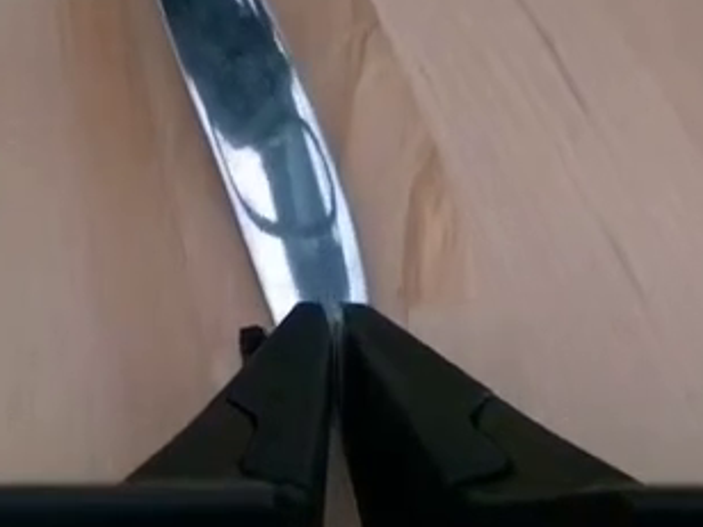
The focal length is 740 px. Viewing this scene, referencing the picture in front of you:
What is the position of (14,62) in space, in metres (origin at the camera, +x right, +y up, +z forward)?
(-0.056, 0.033, 0.116)

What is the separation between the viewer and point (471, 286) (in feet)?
0.36

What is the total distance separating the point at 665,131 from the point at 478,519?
0.09 m

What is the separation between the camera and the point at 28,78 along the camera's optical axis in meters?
0.12

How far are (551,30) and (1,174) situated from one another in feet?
0.31

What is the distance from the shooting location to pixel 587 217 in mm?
116

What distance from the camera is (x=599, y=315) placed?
0.363ft

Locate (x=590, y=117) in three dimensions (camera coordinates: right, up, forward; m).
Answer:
(0.038, 0.024, 0.124)

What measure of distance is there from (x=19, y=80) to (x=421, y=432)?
89mm

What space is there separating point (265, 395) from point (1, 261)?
53mm

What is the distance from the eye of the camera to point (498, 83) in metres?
0.12

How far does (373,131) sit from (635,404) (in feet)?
0.18

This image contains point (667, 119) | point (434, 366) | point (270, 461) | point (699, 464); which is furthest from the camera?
point (667, 119)

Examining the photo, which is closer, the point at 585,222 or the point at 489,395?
the point at 489,395

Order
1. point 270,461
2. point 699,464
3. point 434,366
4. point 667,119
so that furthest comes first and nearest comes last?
1. point 667,119
2. point 699,464
3. point 434,366
4. point 270,461

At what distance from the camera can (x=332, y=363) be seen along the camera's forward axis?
88 mm

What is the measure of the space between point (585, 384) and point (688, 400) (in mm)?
14

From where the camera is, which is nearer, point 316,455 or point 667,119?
point 316,455

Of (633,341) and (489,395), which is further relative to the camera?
(633,341)

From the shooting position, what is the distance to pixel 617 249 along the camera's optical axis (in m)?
0.12

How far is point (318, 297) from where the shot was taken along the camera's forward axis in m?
0.11

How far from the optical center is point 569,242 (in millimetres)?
114

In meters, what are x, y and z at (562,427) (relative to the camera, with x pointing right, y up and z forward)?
(0.028, -0.022, 0.104)
